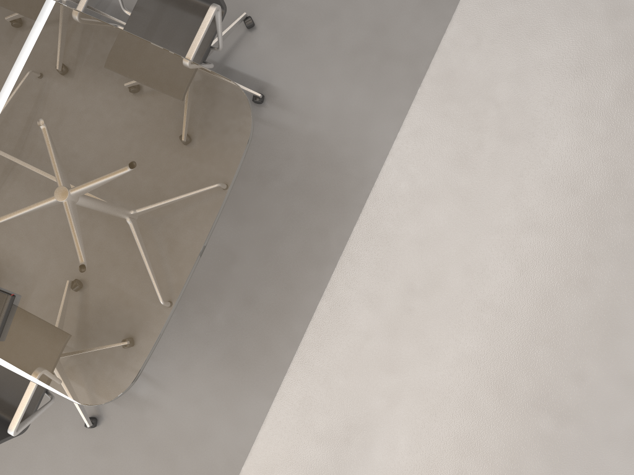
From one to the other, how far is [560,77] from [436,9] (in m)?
0.68

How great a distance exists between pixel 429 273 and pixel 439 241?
15 centimetres

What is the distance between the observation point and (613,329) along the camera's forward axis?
2.42 m

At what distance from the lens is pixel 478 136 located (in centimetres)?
261

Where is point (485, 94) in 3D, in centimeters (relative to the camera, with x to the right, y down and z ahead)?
(80, -68, 262)

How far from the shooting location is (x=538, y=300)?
2.48 metres

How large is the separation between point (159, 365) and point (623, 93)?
2.55 metres

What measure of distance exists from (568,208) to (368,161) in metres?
0.94

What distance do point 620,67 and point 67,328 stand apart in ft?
8.65

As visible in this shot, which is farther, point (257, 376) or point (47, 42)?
point (257, 376)

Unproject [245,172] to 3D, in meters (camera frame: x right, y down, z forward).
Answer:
(-0.36, -0.32, 2.75)

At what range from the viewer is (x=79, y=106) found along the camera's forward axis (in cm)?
213

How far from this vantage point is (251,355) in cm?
265

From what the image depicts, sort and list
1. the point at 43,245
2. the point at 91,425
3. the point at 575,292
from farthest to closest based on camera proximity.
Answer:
the point at 91,425 → the point at 575,292 → the point at 43,245

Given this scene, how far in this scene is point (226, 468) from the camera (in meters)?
2.61

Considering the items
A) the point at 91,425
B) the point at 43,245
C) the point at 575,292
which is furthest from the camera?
the point at 91,425

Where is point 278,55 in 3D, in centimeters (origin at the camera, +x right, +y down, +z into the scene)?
(-19, -93, 280)

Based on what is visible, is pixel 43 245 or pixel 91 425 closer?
pixel 43 245

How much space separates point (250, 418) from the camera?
2.61m

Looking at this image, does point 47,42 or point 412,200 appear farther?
point 412,200

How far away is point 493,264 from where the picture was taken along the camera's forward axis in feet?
8.30

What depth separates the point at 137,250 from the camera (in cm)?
203

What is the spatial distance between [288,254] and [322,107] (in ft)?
2.46
